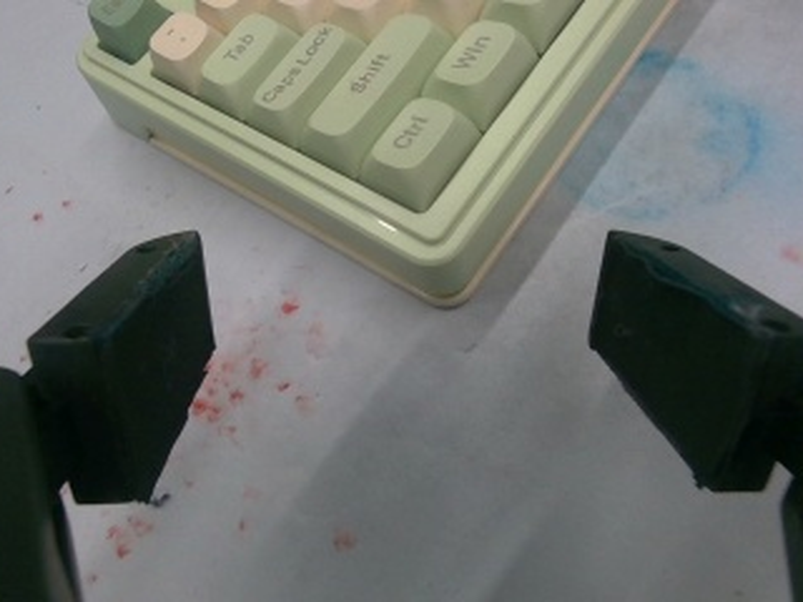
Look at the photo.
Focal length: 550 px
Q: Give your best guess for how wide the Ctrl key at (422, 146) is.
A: 2.2 centimetres.
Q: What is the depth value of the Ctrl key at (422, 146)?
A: 11.2 centimetres.
